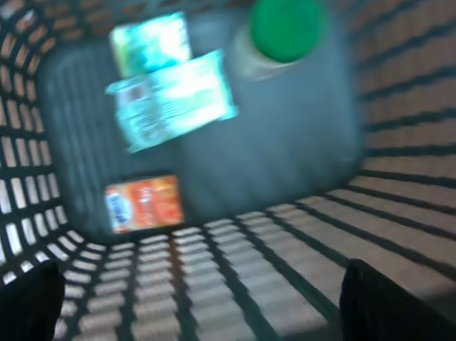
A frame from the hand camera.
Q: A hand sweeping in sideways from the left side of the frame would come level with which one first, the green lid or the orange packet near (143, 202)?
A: The orange packet
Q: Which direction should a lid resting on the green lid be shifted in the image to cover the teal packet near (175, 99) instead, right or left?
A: Left
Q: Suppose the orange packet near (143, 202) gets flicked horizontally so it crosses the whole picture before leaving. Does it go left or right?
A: Right
